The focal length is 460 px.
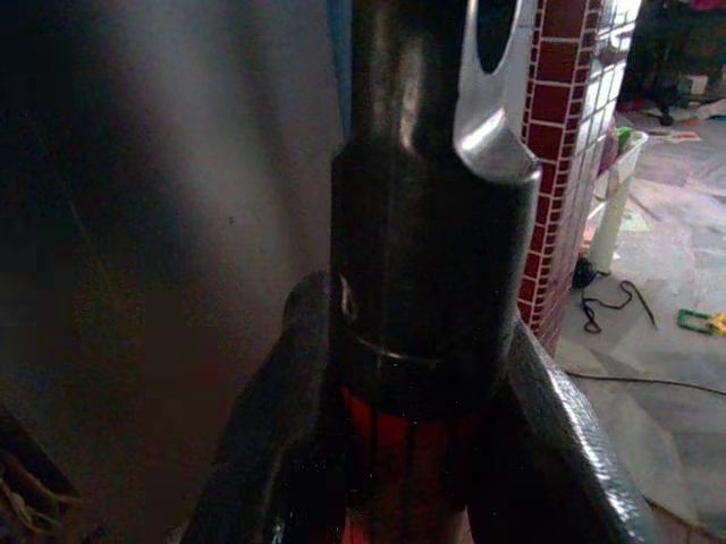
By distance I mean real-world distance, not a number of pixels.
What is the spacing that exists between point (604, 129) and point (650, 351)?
586 millimetres

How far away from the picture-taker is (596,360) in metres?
1.02

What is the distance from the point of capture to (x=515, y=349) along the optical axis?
6.5cm

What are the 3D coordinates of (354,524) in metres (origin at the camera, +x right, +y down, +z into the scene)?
(-0.002, 0.041, 0.075)

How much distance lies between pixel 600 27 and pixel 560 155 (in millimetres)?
147

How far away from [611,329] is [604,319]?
0.124ft

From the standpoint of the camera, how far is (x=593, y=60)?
53.5 centimetres

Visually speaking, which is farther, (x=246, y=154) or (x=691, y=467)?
(x=691, y=467)

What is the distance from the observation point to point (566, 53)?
534 mm

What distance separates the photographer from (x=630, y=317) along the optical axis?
3.658 feet

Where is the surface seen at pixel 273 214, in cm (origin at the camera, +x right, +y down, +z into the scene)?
(-13.5, -8.4, 67.9)

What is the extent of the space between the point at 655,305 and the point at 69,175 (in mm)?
1237

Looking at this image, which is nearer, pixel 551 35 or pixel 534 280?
pixel 551 35

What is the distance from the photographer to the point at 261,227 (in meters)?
0.67

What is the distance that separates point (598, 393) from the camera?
3.098ft

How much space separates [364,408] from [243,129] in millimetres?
592

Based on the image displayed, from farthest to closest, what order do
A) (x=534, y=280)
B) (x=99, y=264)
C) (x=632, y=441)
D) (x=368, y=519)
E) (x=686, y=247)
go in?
(x=686, y=247) → (x=632, y=441) → (x=534, y=280) → (x=99, y=264) → (x=368, y=519)

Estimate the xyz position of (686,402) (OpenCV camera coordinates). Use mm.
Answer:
(633, 259, 911)

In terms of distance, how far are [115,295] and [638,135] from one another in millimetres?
1144

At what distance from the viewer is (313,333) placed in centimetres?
6.8

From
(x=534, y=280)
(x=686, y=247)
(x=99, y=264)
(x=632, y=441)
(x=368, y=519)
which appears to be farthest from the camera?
(x=686, y=247)

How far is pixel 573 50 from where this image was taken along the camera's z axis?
52.7 cm

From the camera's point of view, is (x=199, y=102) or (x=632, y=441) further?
(x=632, y=441)
